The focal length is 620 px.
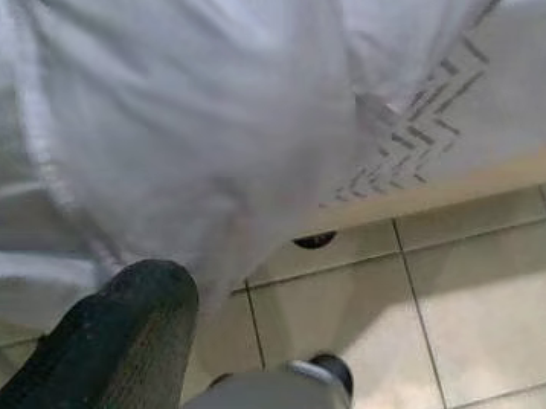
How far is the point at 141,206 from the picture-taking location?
25.2 centimetres

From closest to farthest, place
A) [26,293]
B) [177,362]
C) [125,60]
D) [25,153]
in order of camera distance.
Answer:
[177,362] → [125,60] → [25,153] → [26,293]

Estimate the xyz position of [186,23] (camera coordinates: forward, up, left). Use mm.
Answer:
(214, 59, 28)

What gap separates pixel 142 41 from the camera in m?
0.21

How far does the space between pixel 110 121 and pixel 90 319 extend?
0.512ft

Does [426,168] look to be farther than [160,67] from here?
Yes

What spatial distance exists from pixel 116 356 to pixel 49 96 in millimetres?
177

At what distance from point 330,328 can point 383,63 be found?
1.448ft

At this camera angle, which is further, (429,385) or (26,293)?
(429,385)

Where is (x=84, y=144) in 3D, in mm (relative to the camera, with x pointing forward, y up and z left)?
(231, 21, 66)

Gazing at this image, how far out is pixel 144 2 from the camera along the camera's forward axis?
0.21 metres

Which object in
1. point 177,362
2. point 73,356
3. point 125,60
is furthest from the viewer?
point 125,60

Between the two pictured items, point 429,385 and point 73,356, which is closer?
point 73,356

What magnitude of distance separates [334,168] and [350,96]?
42 mm

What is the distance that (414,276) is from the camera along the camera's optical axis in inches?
26.00

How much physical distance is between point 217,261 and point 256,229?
26 millimetres

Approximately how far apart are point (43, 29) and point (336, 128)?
10.9cm

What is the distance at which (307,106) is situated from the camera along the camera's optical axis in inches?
9.27

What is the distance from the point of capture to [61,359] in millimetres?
69

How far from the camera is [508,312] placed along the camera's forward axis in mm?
639

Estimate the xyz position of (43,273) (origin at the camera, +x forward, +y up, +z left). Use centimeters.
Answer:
(34.1, -3.7, 12.0)

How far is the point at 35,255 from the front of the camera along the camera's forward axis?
13.22 inches

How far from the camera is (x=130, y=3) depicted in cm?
21.3
